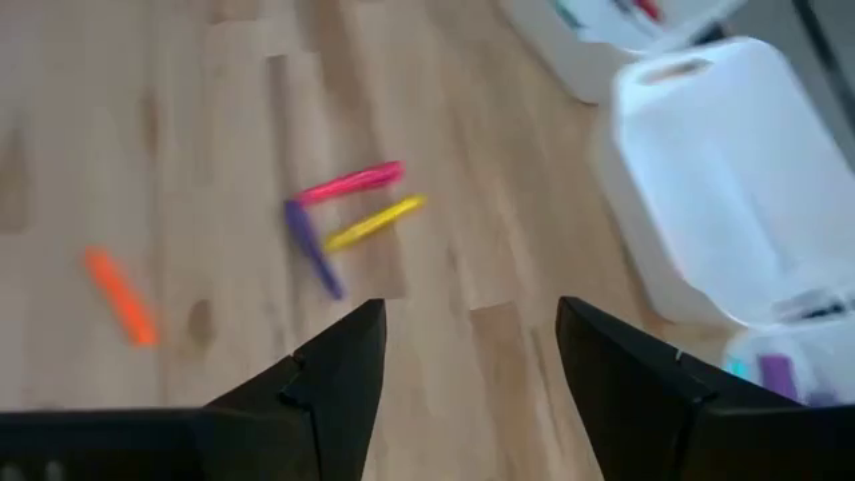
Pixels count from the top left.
Q: Scanning upward from the bottom edge of the image, which of the pink marker at (369, 179) or the orange marker at (104, 271) do you hit last?
a) the pink marker b) the orange marker
A: a) the pink marker
Q: Suppose the pink marker at (369, 179) is moved to where the orange marker at (104, 271) now sits. Which way does it go in the image, right or left?
a) left b) right
A: a) left
Q: If the robot visits the yellow marker at (384, 218) first and then the orange marker at (104, 271), which way does it travel between them, left or right?
a) right b) left
A: b) left
Q: If a tool sits on the right side of the yellow marker at (384, 218) in the camera's view and pushes it sideways, will the yellow marker at (384, 218) move away from the gripper?
a) yes b) no
A: a) yes
